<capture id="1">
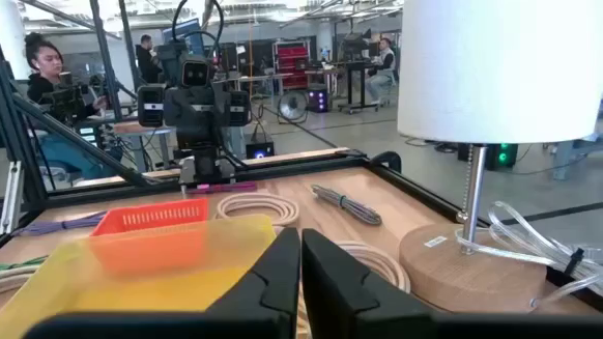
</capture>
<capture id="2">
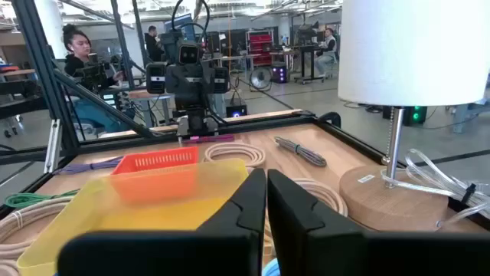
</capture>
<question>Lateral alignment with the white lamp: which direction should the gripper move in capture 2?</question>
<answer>right</answer>
